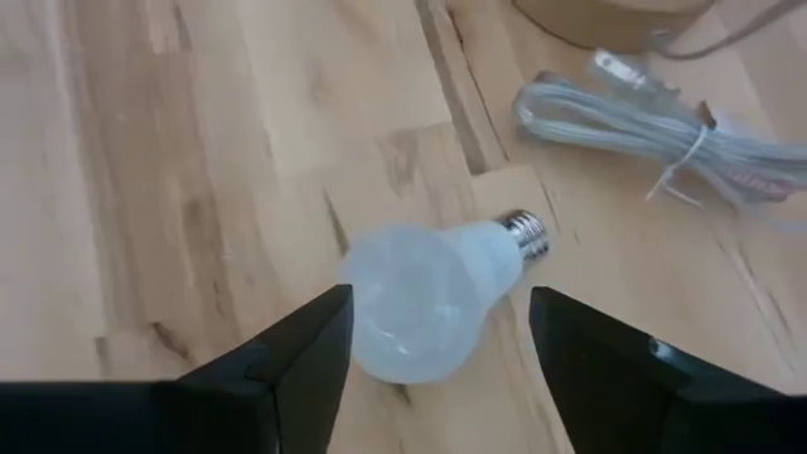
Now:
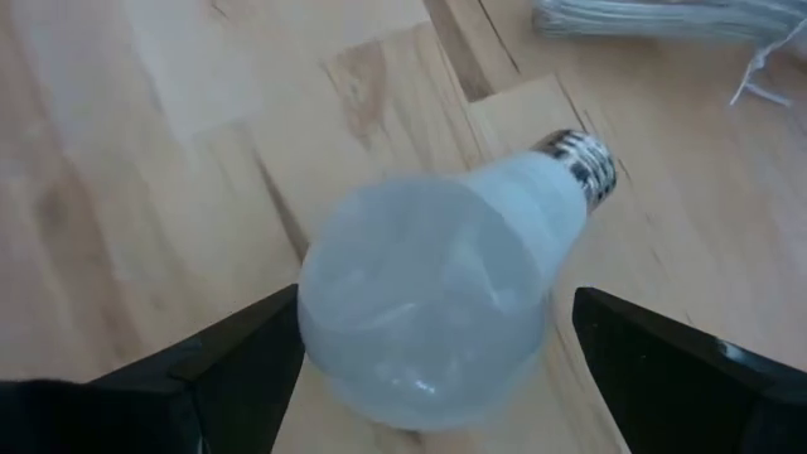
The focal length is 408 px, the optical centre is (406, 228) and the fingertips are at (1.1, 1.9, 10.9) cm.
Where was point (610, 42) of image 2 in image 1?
[573, 147]
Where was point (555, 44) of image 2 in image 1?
[535, 144]
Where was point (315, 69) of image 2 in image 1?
[372, 143]
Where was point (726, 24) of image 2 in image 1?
[643, 147]
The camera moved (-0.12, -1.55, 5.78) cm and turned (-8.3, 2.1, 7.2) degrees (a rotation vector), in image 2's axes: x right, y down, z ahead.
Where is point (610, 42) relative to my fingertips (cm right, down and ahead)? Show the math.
Match in image 1: (573, 147)
Lens distortion: small
With the camera's turn undone = (573, 147) rotated by (8.3, -2.1, -7.2) degrees = (547, 65)
Disparity in x = 547 − 610 = -63 px
Pixels from centre = 547 − 406 = 141 px
Depth = (focal length × move right − pixels from centre × move ahead) ÷ disparity = (408 × (-0.12) − 141 × 5.78) ÷ (-63) = (-48.96 − 814.98) ÷ (-63) = -863.94 ÷ (-63) = 13.7 cm
Right of the camera ≈ 7.0 cm
Down from the camera ≈ -6.3 cm
From the fingertips = (right, down, depth) − fingertips = (7.0, -6.3, 13.7) − (1.1, 1.9, 10.9) = (5.9, -8.2, 2.8) cm
Would closing now pinch that exact spot? no
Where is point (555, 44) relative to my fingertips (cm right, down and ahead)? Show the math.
Match in image 1: (535, 144)
Lens distortion: small
With the camera's turn undone = (535, 144) rotated by (8.3, -2.1, -7.2) degrees = (508, 66)
Disparity in x = 508 − 555 = -47 px
Pixels from centre = 508 − 406 = 102 px
Depth = (focal length × move right − pixels from centre × move ahead) ÷ disparity = (408 × (-0.12) − 102 × 5.78) ÷ (-47) = (-48.96 − 589.56) ÷ (-47) = -638.52 ÷ (-47) = 13.6 cm
Right of the camera = (x − centre x) × depth ÷ focal length = (555 − 406) × 13.6 ÷ 408 = 5.0 cm
Down from the camera = (y − centre y) × depth ÷ focal length = (44 − 228) × 13.6 ÷ 408 = -6.1 cm
From the fingertips = (right, down, depth) − fingertips = (5.0, -6.1, 13.6) − (1.1, 1.9, 10.9) = (3.9, -8.0, 2.7) cm
Would closing now pinch that exact spot? no
